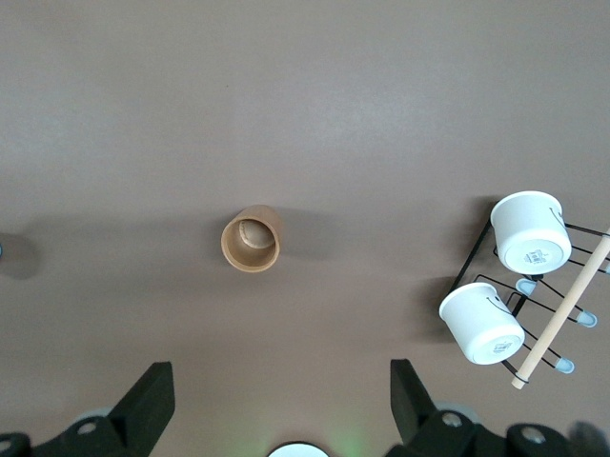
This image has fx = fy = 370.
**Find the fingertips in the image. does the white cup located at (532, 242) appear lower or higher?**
The white cup located at (532, 242) is higher in the image.

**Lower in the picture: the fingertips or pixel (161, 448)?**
In the picture, pixel (161, 448) appears lower than the fingertips.

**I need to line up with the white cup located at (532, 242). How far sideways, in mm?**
Should be 311 millimetres to the right.

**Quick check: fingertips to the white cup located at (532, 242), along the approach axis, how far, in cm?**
Estimated 32.0 centimetres.

